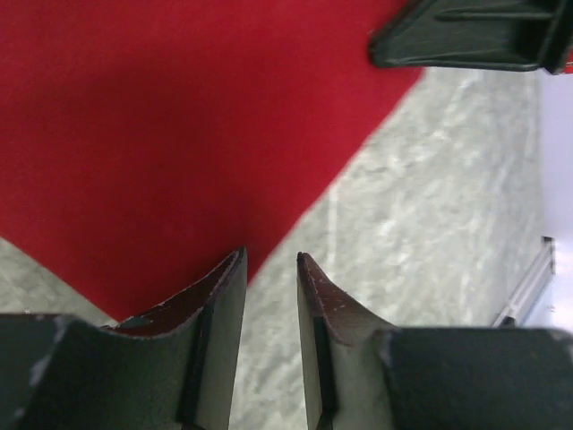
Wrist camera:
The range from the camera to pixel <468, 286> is 0.402 m.
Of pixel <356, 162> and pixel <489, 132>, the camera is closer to pixel <356, 162>.
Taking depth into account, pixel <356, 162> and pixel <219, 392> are 0.194 m apart.
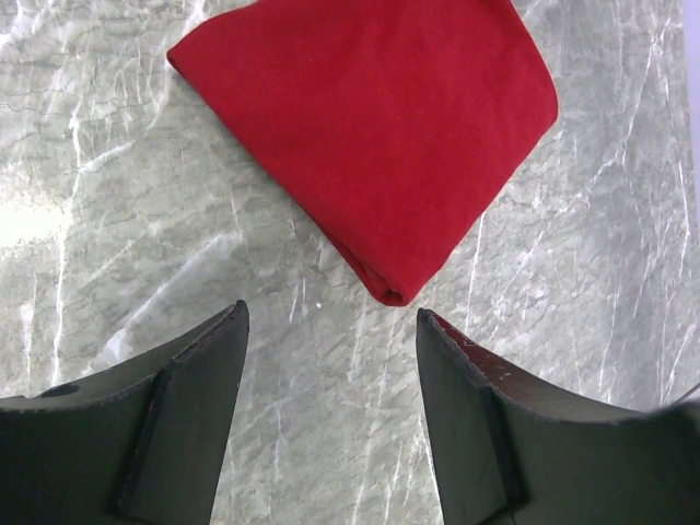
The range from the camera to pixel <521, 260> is 0.393 m.
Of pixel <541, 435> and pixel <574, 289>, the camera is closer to pixel <541, 435>.
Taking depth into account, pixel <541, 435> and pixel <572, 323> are 0.434 m apart.
